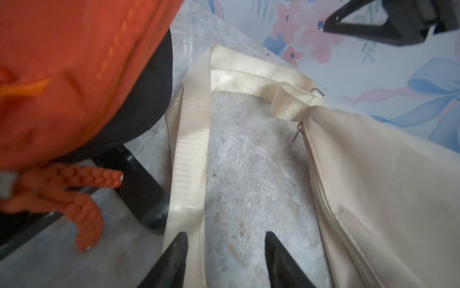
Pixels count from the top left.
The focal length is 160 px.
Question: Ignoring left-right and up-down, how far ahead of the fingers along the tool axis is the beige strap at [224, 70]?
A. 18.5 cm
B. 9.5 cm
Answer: A

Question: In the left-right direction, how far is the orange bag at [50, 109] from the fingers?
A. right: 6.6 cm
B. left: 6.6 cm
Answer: B

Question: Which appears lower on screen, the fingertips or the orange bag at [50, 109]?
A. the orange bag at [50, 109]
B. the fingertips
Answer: B

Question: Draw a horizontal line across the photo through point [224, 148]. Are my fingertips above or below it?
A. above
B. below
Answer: B

